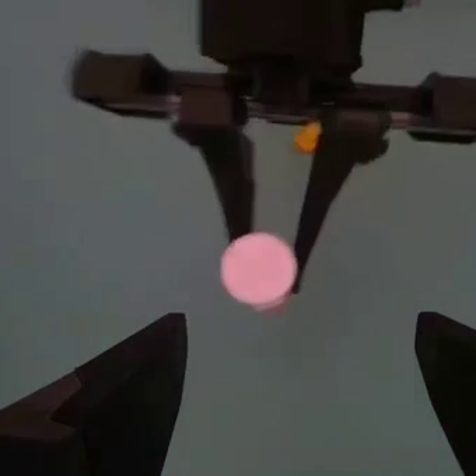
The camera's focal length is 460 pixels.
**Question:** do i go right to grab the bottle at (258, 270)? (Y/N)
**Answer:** N.

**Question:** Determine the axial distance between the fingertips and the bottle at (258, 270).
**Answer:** Looks like 1.4 inches.

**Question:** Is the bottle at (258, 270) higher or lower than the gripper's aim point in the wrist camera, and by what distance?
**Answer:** It's 0.1 inches up.

